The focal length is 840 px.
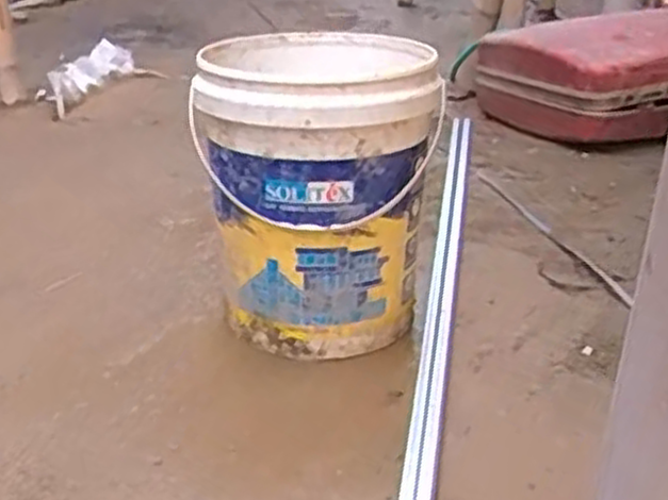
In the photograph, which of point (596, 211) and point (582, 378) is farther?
point (596, 211)

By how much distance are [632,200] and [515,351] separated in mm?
593

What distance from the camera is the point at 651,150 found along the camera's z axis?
5.973ft

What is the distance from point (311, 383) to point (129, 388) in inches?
8.82

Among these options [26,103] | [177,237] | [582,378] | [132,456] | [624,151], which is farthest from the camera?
[26,103]

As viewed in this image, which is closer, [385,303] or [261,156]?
[261,156]

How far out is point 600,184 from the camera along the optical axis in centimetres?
167.0

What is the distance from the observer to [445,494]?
0.839 meters

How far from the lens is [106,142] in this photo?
2020 mm

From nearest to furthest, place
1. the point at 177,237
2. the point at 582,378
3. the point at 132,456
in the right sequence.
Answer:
1. the point at 132,456
2. the point at 582,378
3. the point at 177,237

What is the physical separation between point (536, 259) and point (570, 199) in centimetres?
30.5

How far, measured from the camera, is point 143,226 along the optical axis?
152.0 centimetres

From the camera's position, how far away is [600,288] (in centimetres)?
126.7

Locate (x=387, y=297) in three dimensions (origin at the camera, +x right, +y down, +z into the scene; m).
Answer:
(0.069, 0.061, 1.088)

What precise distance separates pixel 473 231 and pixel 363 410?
1.923ft

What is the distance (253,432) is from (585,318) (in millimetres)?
512

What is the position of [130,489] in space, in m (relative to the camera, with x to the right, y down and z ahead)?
(-0.206, 0.243, 0.840)

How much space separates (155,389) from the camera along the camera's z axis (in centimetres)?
102.0

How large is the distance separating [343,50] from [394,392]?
1.596 ft

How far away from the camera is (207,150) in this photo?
3.380 feet

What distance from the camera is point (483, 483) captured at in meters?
0.863

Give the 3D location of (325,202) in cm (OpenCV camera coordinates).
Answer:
(-1.0, -5.5, 98.6)

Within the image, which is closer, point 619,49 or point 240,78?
point 240,78
